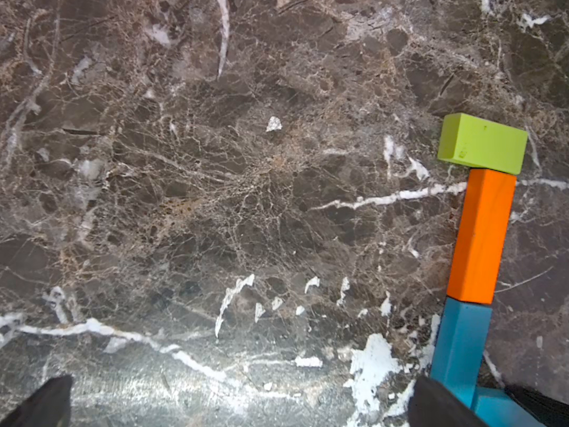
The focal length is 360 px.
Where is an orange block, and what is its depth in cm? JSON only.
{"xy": [490, 186], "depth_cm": 25.1}
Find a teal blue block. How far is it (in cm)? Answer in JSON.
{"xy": [465, 318], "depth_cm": 25.5}
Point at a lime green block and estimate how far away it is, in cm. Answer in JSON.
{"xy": [479, 142], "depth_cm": 24.6}
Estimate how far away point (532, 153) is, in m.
0.278
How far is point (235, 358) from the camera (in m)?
0.230
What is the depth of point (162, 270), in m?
0.213
